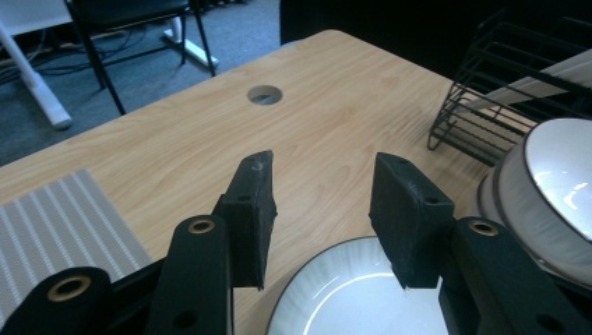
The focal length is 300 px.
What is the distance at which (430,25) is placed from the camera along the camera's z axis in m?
1.21

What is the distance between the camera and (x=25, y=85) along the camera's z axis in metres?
1.45

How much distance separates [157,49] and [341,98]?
154.7 centimetres

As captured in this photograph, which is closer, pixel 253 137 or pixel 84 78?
pixel 253 137

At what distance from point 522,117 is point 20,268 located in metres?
0.59

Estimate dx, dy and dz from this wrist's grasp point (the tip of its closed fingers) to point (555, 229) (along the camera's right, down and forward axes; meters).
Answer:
(0.142, 0.028, 0.062)

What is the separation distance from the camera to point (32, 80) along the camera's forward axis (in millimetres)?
1363

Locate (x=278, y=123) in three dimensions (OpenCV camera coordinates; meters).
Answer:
(-0.022, -0.057, 0.388)

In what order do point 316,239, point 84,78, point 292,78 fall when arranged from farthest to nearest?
1. point 84,78
2. point 292,78
3. point 316,239

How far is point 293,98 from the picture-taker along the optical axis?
42.5cm

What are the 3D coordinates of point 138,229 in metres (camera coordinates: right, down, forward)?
(-0.144, 0.056, 0.276)

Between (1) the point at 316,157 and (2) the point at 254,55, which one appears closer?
(1) the point at 316,157

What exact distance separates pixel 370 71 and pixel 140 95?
128.6 cm

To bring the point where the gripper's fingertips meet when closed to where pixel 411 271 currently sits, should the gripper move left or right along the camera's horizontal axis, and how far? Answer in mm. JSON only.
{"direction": "right", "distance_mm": 21}

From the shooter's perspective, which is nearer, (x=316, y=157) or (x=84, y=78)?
(x=316, y=157)

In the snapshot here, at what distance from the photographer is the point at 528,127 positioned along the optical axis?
0.40m

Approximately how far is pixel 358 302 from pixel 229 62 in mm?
1647

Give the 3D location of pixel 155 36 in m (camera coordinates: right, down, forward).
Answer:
(-0.845, -0.791, 1.813)

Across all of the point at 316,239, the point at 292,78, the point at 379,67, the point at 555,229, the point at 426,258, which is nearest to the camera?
the point at 426,258

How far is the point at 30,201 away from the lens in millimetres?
291

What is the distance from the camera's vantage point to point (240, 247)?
0.08m

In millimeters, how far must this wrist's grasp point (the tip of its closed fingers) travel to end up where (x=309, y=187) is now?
206

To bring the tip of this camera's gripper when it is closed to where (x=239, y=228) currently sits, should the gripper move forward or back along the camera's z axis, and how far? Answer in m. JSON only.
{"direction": "back", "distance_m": 0.036}

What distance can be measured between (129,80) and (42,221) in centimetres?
145.4

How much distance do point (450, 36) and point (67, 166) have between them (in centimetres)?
130.3

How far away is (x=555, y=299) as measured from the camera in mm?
50

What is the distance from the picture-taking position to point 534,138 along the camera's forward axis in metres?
0.21
